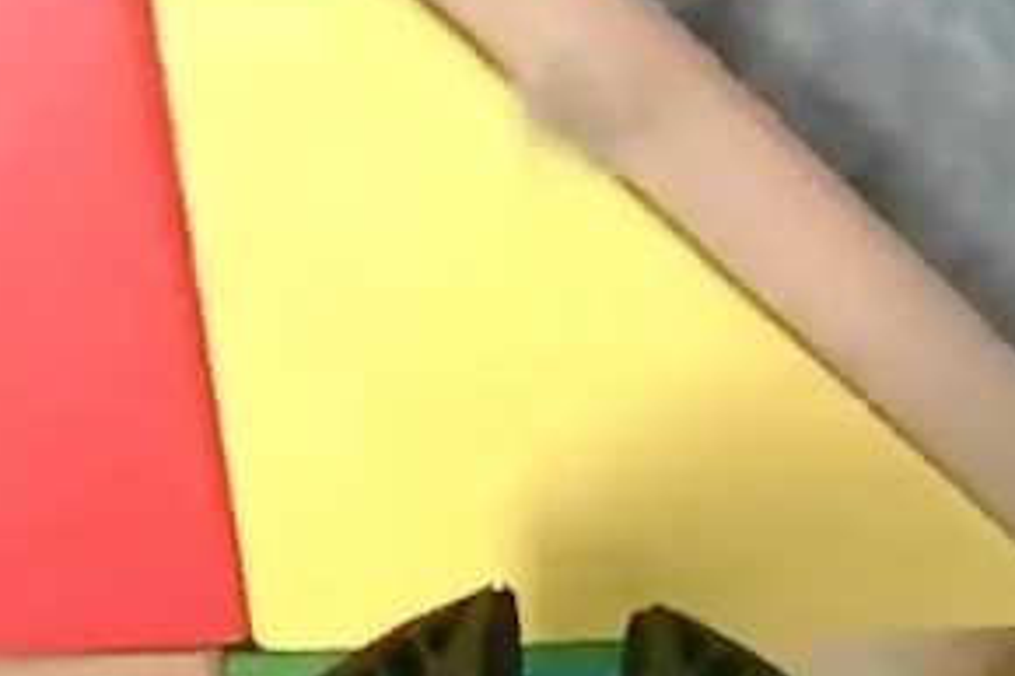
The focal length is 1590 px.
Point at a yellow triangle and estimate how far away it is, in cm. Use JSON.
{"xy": [484, 373], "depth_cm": 12.4}
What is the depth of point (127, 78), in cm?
11.4
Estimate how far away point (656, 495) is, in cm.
12.8
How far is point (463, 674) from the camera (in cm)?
11.1
